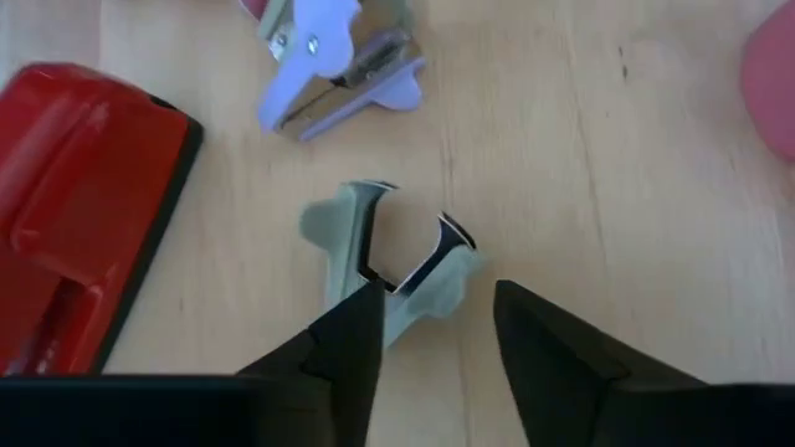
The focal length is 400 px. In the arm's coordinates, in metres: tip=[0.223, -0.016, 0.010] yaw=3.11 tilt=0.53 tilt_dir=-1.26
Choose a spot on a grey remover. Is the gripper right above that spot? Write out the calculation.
Grey remover: pixel (432, 293)
Spot straight below the gripper: (442, 296)
Error right in the picture ≈ -0.003 m
Error up in the picture ≈ 0.001 m
Picture right, in the arm's axes = (cos(yaw), sin(yaw)) = (cos(3.11), sin(3.11)) = (-1.000, 0.032)
Picture up, in the arm's axes = (-sin(yaw), cos(yaw)) = (-0.032, -1.000)
Move = error right × picture right + error up × picture up = -0.003 × (-1.000, 0.032) + 0.001 × (-0.032, -1.000) = (0.003, -0.001) m
New position = tip + move = (0.223, -0.016) + (0.003, -0.001) = (0.226, -0.017) m
Length of the move = √(0.003² + (-0.001)²) = 0.003 m
Lined up (within 0.02 m)? 0.003 < 0.02, so yes
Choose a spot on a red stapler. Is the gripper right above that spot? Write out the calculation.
Red stapler: pixel (75, 210)
Spot straight below the gripper: (442, 296)
Error right in the picture ≈ -0.108 m
Error up in the picture ≈ 0.025 m
Picture right, in the arm's axes = (cos(yaw), sin(yaw)) = (cos(3.11), sin(3.11)) = (-1.000, 0.032)
Picture up, in the arm's axes = (-sin(yaw), cos(yaw)) = (-0.032, -1.000)
Move = error right × picture right + error up × picture up = -0.108 × (-1.000, 0.032) + 0.025 × (-0.032, -1.000) = (0.107, -0.028) m
New position = tip + move = (0.223, -0.016) + (0.107, -0.028) = (0.330, -0.044) m
Length of the move = √(0.107² + (-0.028)²) = 0.111 m
Lined up (within 0.02 m)? 0.111 ≥ 0.02, so no
